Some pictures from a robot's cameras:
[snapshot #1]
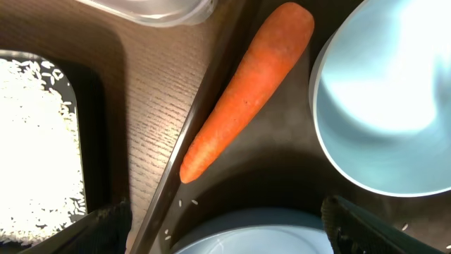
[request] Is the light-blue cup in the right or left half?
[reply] right
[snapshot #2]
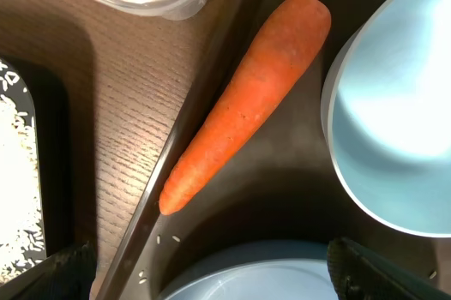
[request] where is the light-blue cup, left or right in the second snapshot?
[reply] right
